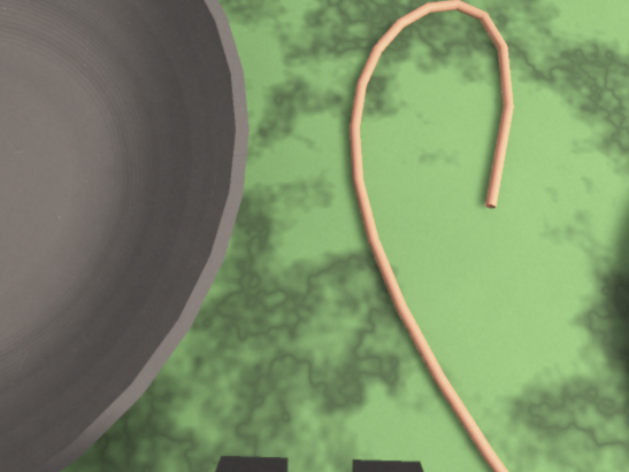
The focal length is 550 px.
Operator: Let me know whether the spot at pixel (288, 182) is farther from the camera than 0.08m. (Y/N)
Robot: Y
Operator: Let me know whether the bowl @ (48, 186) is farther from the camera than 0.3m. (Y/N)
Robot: N
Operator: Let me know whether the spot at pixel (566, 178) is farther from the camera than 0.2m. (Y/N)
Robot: N
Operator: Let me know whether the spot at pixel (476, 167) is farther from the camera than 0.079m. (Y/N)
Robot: Y
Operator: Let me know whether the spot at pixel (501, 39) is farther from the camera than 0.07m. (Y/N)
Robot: Y
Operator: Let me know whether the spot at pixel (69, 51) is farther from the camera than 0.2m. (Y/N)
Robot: N
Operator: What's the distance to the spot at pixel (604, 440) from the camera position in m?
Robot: 0.148m
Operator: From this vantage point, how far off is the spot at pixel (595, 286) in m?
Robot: 0.159m
